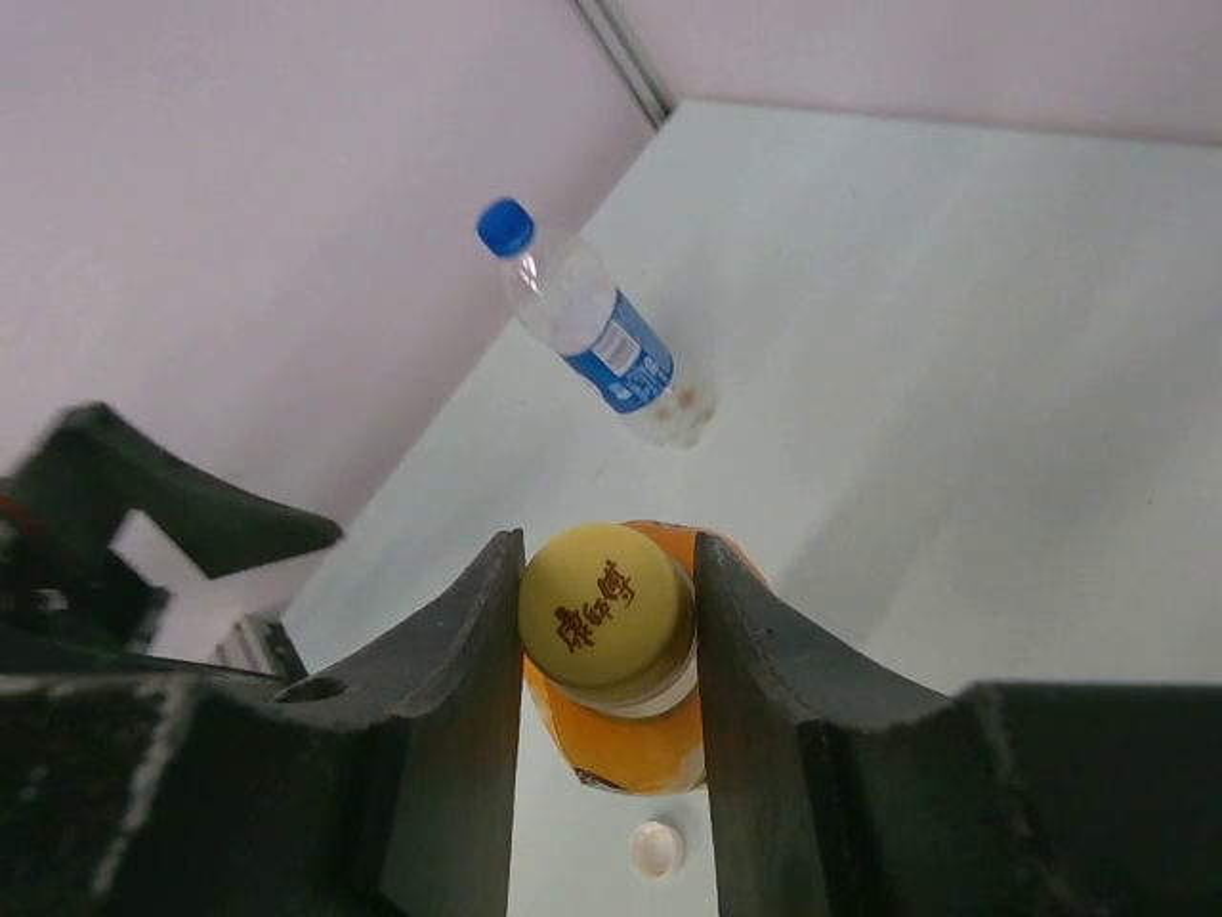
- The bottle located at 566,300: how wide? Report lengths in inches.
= 2.2
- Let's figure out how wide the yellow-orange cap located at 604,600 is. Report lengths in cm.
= 3.2
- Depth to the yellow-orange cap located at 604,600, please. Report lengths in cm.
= 13.1
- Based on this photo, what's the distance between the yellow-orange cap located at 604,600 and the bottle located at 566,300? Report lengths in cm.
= 35.0
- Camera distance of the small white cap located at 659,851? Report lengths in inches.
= 17.3
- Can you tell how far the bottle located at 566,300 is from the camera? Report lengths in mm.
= 457
